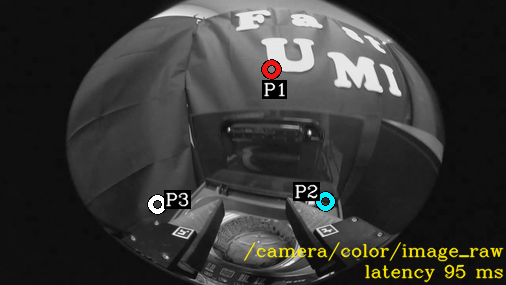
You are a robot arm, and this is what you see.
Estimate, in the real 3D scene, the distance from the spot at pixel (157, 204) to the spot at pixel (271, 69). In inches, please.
About 44.6 inches
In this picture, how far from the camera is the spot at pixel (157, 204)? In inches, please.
About 20.8 inches
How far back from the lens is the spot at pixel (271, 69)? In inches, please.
About 24.0 inches
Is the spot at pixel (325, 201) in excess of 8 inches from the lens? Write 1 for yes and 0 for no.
1
